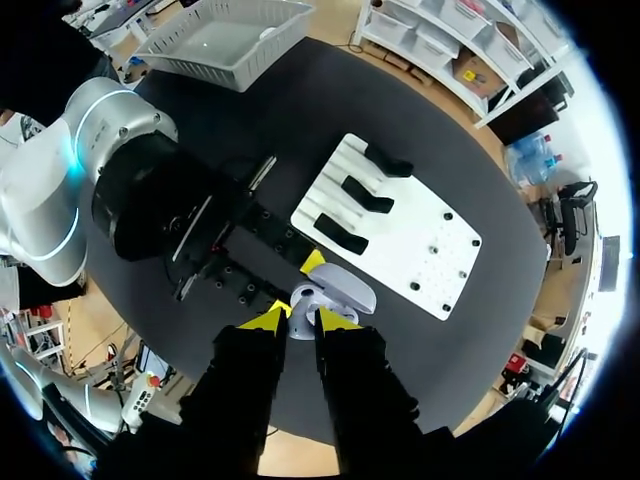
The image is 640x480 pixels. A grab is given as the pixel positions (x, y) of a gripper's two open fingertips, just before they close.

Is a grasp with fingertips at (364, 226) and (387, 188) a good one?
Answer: Yes

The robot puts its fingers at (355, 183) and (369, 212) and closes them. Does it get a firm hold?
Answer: No

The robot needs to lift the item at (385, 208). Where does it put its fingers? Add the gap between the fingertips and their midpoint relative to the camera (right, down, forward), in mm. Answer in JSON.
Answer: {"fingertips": [[354, 211], [370, 185]], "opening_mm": 42, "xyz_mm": [72, -46, 266]}

